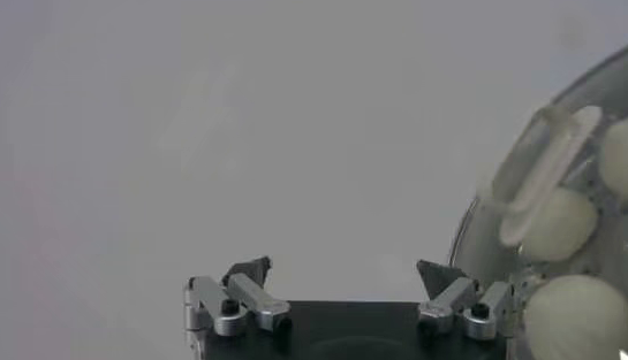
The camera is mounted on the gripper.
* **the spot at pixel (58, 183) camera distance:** 606 mm
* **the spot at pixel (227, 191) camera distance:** 598 mm
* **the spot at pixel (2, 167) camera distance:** 605 mm
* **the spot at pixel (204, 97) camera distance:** 599 mm
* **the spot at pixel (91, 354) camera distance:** 601 mm
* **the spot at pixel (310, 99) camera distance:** 594 mm
